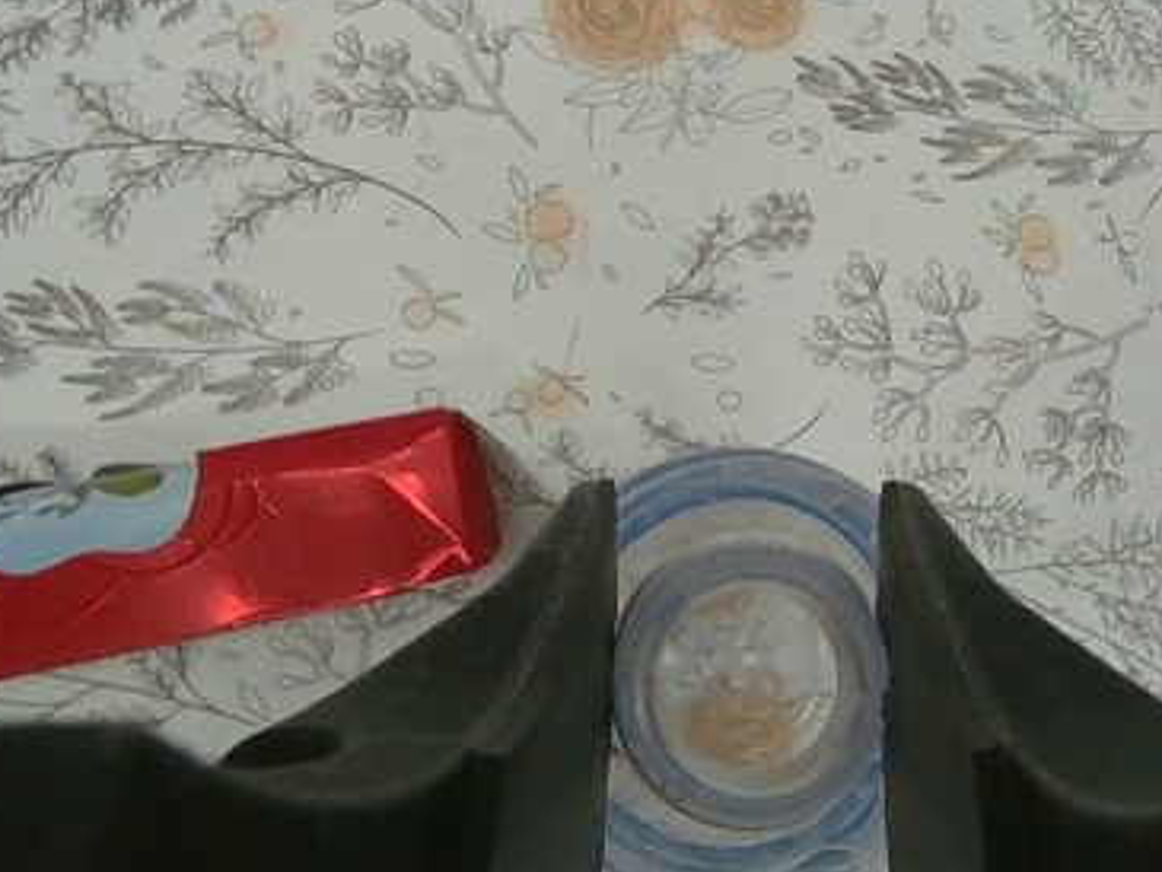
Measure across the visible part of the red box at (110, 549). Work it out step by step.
True size ≈ 3.6 cm
Edges: (97, 477), (128, 646)
Size in pixels = √((128 - 97)² + (646 - 477)²) = 172 px
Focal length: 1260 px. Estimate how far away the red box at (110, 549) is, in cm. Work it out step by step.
Depth = focal length · true size / size in pixels = 1260 · 3.6 / 172 = 26.4 cm
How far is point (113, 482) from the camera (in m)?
0.267
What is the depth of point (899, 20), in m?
0.368
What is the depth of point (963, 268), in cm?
35.7
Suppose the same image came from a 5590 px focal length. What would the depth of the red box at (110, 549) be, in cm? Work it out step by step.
Depth = focal length · true size / size in pixels = 5590 · 3.6 / 172 = 117.0 cm
